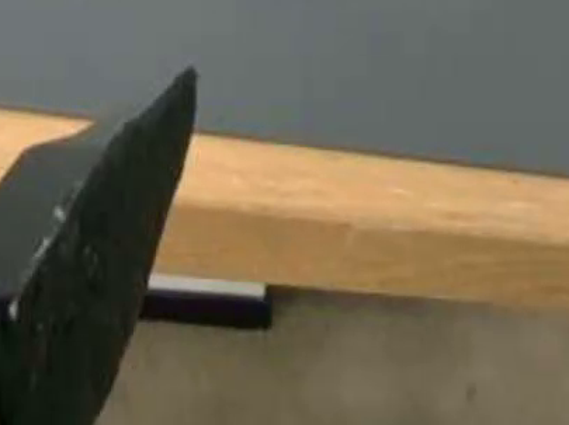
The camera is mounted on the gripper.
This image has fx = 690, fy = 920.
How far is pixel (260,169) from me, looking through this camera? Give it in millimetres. 218
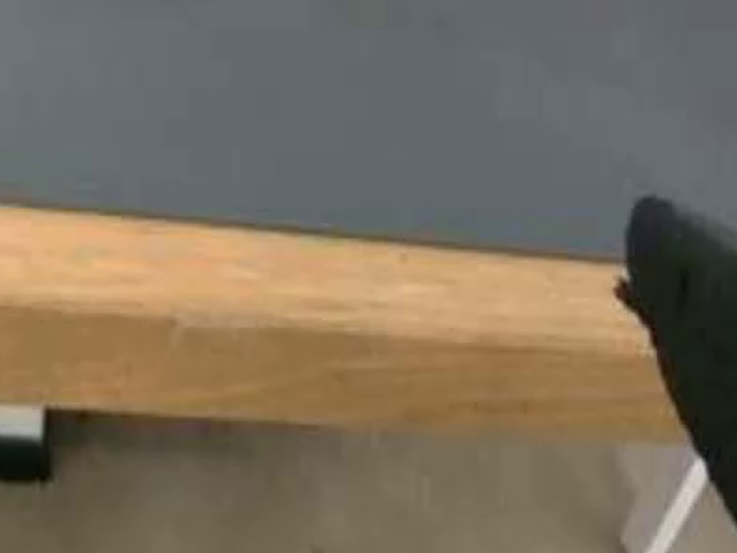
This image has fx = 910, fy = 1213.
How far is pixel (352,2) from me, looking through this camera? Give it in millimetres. 311
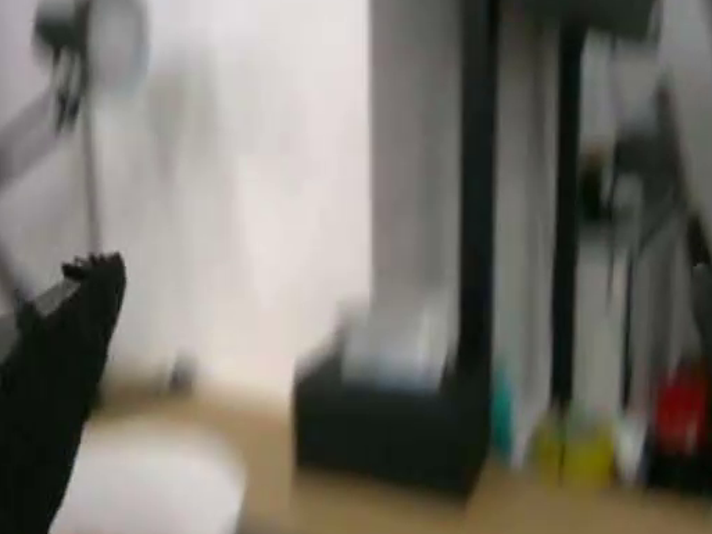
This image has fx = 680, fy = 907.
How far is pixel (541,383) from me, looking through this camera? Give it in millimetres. 1569
